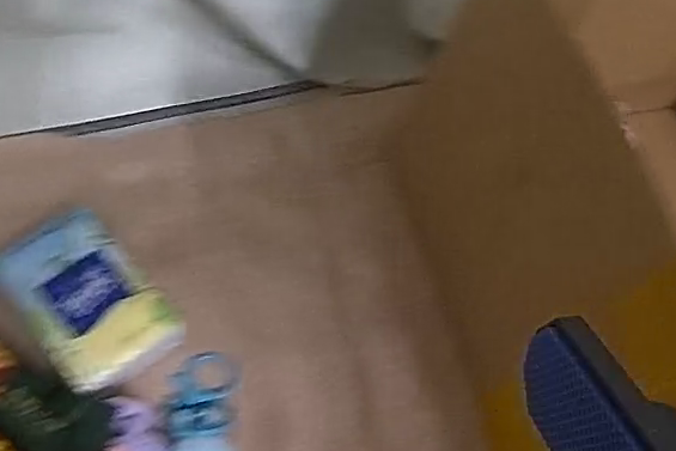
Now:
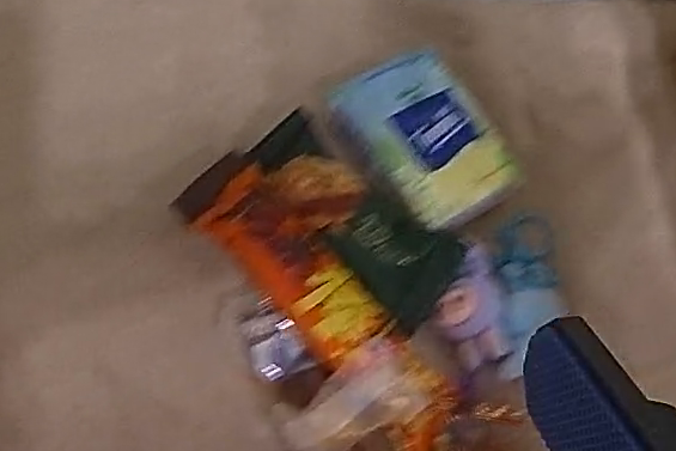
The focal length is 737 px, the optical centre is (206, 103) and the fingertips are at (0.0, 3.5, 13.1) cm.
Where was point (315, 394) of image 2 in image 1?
out of view
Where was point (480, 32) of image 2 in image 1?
[164, 165]
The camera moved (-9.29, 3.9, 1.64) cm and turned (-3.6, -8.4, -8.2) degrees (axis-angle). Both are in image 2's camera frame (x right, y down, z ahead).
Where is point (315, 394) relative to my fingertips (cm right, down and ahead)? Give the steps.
In image 1: out of view, so can't triangulate
Estimated depth ≈ 21.2 cm
Right of the camera ≈ 3.4 cm
Down from the camera ≈ 8.9 cm
Offset = (right, down, depth) − fingertips = (3.4, 8.9, 21.2) − (0.0, 3.5, 13.1) = (3.4, 5.4, 8.1) cm
Between the fingers? no
